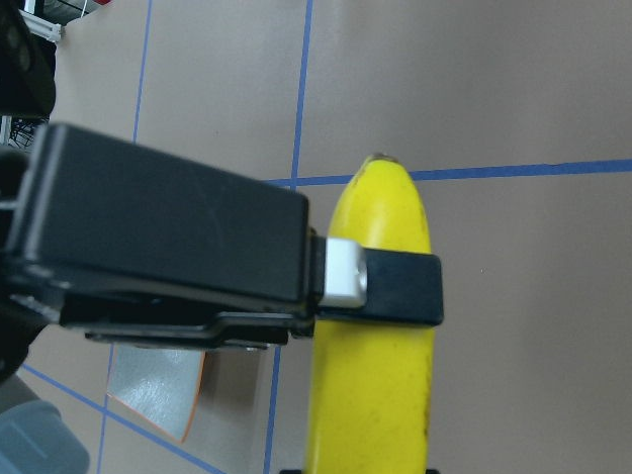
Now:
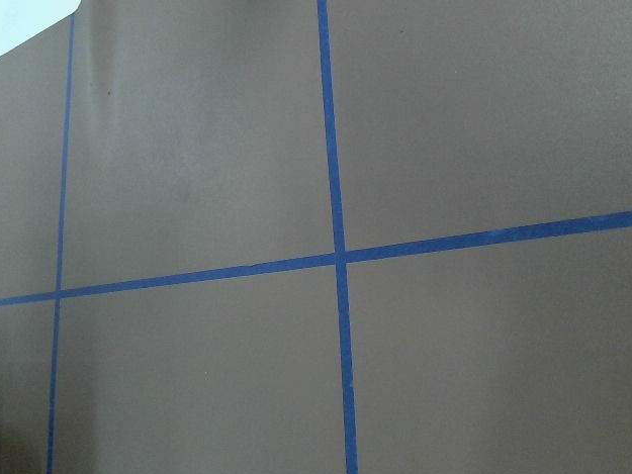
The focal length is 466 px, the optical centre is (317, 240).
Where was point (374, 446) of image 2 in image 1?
out of view
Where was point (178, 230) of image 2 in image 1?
[454, 123]
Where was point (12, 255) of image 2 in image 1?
[240, 140]
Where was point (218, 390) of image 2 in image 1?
[496, 291]
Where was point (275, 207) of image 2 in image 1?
[597, 102]
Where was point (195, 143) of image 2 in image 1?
[486, 27]
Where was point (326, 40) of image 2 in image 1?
out of view
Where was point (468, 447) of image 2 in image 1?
out of view
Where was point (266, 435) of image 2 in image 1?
[557, 341]
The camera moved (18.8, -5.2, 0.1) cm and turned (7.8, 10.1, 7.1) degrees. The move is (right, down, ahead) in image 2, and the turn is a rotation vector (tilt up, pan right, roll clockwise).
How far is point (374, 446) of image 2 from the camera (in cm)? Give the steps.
Same point in image 1: out of view, so can't triangulate
Depth by eye ≈ 35.8 cm
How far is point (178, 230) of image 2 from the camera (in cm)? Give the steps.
Same point in image 1: (454, 123)
Lens distortion: small
With the camera's turn undone = (454, 123) rotated by (-7.8, -10.1, -7.1) degrees = (355, 181)
Disparity in x = 355 - 178 = 177 px
Pixels from centre = 355 - 317 = 38 px
Depth = (focal length × move right - pixels from centre × move ahead) / disparity = (466 × 18.8 - 38 × 0.1) / 177 = (8760.8 - 3.8) / 177 = 8757 / 177 = 49.5 cm
